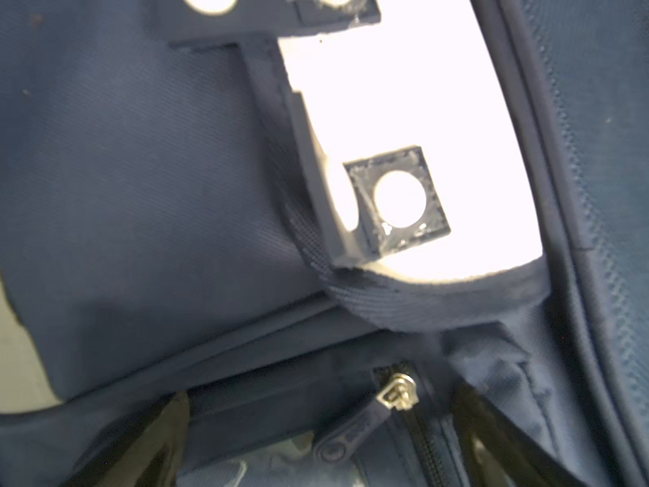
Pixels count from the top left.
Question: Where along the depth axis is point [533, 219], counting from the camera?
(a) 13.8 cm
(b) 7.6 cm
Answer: b

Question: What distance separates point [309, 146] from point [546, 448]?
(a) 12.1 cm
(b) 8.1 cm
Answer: a

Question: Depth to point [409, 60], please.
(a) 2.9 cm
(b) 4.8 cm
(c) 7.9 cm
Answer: c

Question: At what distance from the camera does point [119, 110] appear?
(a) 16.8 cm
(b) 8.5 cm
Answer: b

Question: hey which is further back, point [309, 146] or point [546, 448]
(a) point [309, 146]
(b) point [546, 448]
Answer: b

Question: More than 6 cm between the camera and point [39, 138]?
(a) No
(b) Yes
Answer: b

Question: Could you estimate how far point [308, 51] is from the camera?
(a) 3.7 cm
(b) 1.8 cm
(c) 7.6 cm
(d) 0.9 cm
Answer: c

